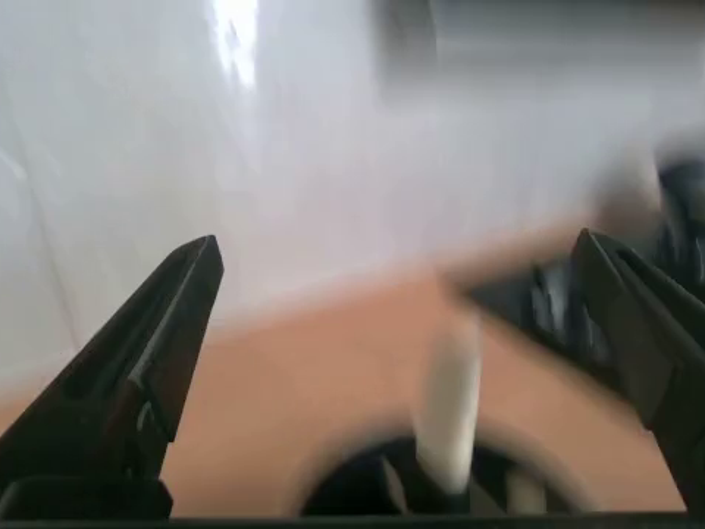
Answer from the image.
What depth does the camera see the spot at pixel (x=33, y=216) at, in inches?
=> 19.4 inches.
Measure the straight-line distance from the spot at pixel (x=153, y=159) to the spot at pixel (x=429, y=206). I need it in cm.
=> 43.0 centimetres.
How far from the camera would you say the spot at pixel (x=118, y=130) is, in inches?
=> 19.9 inches.
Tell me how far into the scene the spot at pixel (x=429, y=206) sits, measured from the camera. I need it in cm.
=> 78.6 centimetres.
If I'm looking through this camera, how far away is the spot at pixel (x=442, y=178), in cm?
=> 79.6 centimetres.
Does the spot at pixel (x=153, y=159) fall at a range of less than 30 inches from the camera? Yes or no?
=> Yes.
